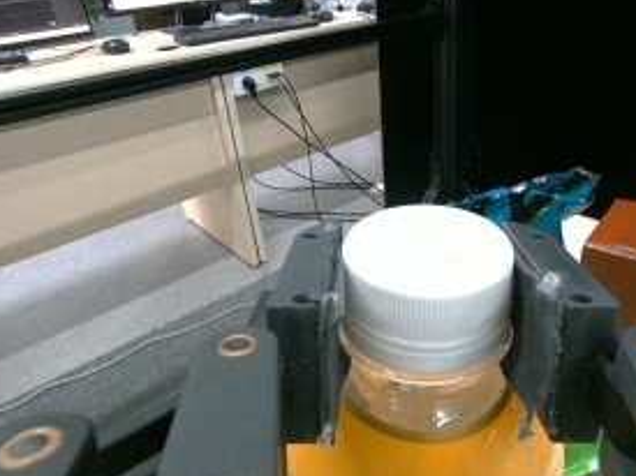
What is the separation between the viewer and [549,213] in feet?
0.83

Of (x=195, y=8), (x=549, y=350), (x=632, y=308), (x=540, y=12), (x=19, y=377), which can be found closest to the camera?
(x=549, y=350)

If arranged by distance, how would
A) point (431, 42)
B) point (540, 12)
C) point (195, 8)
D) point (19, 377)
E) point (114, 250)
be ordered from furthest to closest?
point (114, 250), point (195, 8), point (19, 377), point (431, 42), point (540, 12)

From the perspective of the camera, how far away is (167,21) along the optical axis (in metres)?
1.73

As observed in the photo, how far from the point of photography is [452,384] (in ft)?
0.25

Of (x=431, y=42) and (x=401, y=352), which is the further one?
(x=431, y=42)

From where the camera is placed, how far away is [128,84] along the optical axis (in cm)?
87.6

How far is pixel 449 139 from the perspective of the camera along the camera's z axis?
4.570ft

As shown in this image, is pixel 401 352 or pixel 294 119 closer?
pixel 401 352

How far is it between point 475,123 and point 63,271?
60.26 inches

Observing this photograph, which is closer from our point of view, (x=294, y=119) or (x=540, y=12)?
(x=540, y=12)

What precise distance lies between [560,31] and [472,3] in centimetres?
23.9

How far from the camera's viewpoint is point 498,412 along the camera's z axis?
0.08 meters

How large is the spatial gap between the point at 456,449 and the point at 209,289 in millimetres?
1693

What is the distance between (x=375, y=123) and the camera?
71.81 inches

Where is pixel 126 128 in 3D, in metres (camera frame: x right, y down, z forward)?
(-0.494, -0.287, 1.368)

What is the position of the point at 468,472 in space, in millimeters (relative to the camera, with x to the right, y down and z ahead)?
(23, 36, 76)

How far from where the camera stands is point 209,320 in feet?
5.21

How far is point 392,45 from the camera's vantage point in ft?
4.15

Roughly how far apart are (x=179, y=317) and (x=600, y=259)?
152.6cm

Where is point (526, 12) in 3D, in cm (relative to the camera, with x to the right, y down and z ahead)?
(50.1, -54.4, 114.4)

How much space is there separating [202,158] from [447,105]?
730mm

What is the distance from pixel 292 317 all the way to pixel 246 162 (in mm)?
1570
